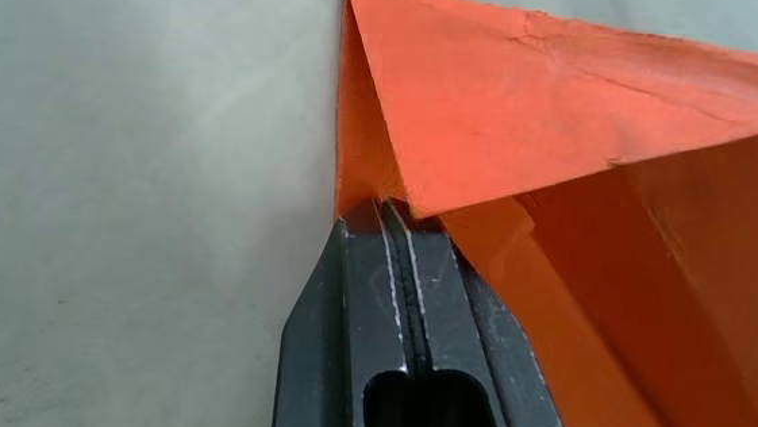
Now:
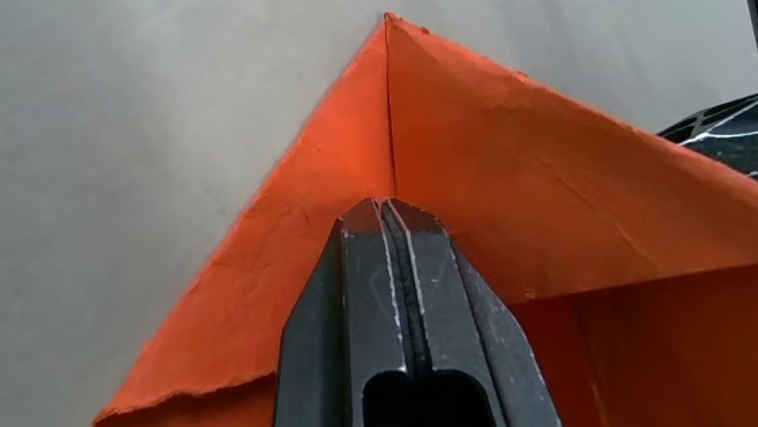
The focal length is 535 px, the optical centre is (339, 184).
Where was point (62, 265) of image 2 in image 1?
[119, 408]
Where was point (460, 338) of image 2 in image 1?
on the gripper
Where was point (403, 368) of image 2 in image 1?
on the gripper
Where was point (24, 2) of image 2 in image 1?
[65, 126]
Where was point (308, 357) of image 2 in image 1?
on the gripper
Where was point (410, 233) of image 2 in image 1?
on the gripper
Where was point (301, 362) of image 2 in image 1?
on the gripper
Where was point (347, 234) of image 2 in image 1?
on the gripper
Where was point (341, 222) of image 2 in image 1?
on the gripper
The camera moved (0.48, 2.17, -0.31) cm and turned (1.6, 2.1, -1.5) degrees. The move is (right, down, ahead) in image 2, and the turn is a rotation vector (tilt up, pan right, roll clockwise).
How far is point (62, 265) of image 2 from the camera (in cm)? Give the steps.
Match in image 1: (119, 408)
Lens distortion: small
Corrected for the turn = (119, 408) rotated by (-1.6, -2.1, 1.5) degrees = (87, 423)
Shift in y = 423 - 265 = 158 px
Pixels from centre = 423 - 184 = 239 px
Depth = (focal length * move down - pixels from centre * move ahead) / shift = (535 * 2.17 - 239 * (-0.31)) / 158 = (1160.95 - (-74.09)) / 158 = 1235.04 / 158 = 7.8 cm
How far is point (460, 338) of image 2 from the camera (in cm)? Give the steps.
Match in image 1: it moves with the camera, so can't triangulate
Depth by eye: about 6.1 cm
